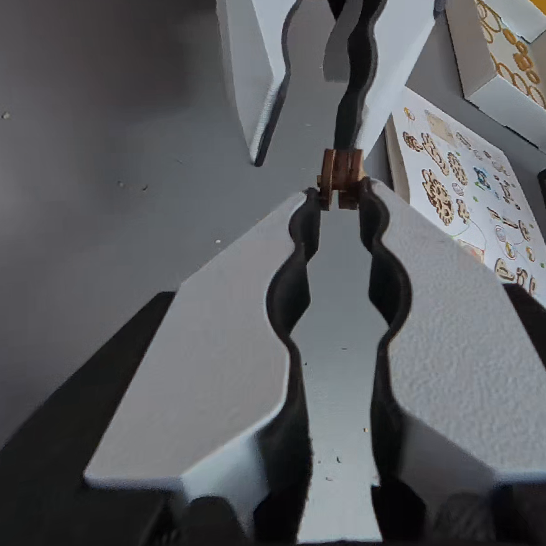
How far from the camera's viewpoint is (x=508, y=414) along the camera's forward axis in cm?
6.9

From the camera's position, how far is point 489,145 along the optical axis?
374 mm

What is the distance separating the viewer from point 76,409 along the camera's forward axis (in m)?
0.079

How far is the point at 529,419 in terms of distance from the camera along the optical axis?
0.068 metres

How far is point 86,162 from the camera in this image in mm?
189

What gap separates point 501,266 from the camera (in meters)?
0.295

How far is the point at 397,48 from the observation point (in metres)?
0.151
